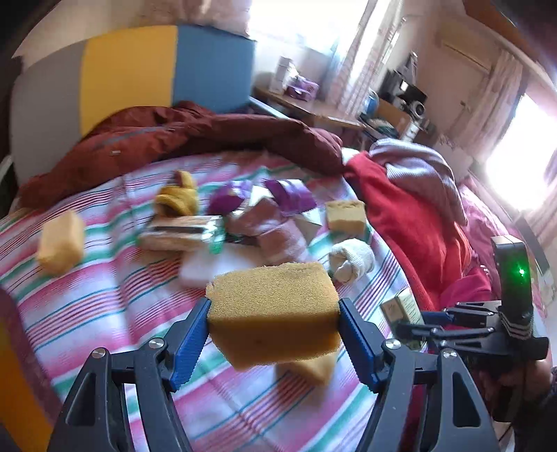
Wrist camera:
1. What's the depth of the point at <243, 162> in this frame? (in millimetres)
415 mm
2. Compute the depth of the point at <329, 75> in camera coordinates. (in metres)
1.198 m
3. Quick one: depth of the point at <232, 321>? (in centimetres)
9.9 cm
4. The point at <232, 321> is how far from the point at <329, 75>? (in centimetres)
174.4 cm
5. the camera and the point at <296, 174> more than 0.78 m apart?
no
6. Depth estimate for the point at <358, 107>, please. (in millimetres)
1395 mm
